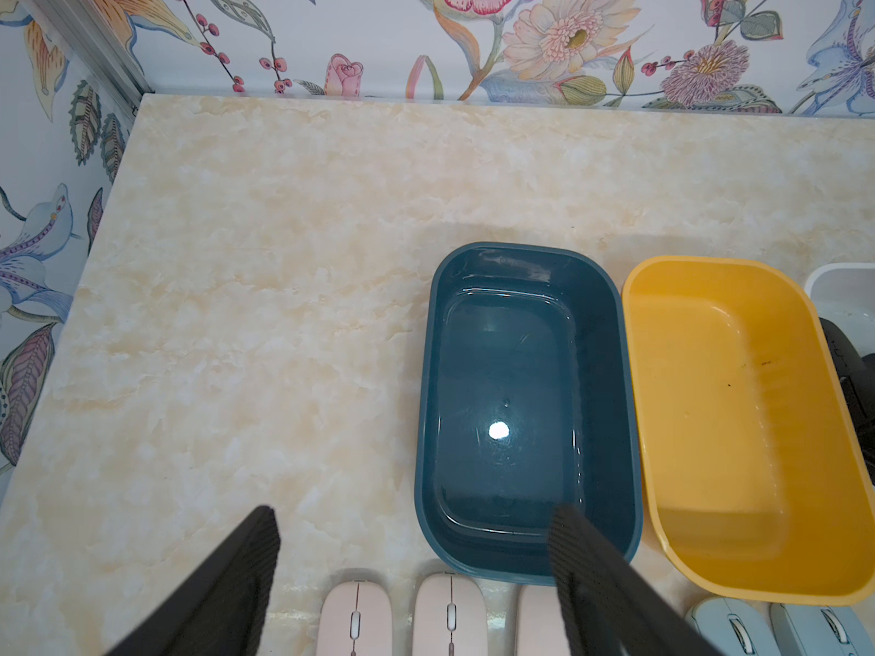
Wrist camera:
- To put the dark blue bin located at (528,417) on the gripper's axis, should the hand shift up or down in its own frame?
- down
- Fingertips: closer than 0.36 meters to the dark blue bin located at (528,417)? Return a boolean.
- true
